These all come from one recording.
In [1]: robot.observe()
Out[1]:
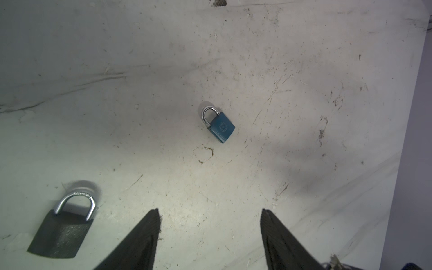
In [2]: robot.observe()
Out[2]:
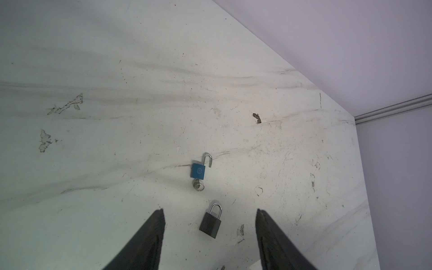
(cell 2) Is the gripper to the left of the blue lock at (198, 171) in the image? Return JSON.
{"value": false}
